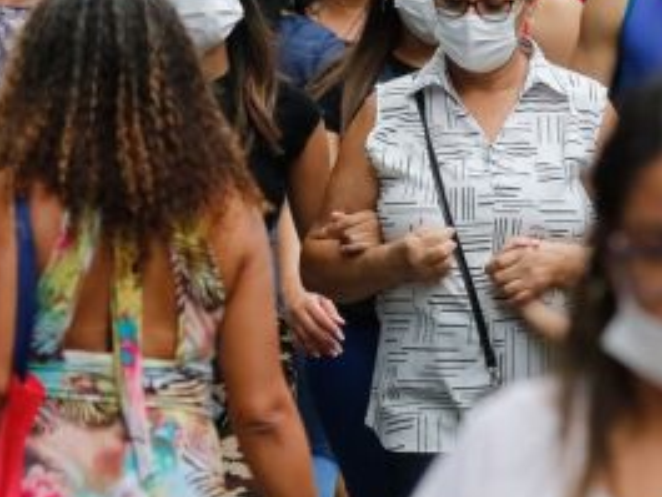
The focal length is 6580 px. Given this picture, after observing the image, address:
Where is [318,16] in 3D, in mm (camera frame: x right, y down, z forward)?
(-35, -646, 18285)

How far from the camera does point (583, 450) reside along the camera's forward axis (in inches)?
278

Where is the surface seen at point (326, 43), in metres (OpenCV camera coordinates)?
(-0.01, -0.51, 16.41)

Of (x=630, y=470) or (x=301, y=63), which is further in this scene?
(x=301, y=63)

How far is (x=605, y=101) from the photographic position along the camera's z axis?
13.5 metres

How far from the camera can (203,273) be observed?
34.7 feet

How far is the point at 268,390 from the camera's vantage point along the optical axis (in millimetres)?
10632

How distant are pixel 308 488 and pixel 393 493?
3.13 meters

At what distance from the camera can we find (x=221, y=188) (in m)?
10.7

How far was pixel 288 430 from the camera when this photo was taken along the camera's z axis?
1066cm

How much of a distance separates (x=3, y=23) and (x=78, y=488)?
4.44 metres

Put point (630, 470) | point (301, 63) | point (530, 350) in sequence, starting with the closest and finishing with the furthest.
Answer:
point (630, 470), point (530, 350), point (301, 63)

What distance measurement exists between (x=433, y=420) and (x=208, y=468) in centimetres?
285

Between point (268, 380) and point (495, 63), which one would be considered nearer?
point (268, 380)

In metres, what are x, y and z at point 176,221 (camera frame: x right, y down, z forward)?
(-0.25, -0.04, 10.52)

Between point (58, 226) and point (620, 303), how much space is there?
3396 millimetres

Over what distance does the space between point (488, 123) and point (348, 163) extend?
38cm

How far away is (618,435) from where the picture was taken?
7094mm

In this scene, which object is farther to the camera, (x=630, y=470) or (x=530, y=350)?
(x=530, y=350)

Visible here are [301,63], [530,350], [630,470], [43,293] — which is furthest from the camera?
[301,63]

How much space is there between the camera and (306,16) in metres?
17.5

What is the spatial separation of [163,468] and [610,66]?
5511 millimetres

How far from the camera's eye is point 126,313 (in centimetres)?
1041
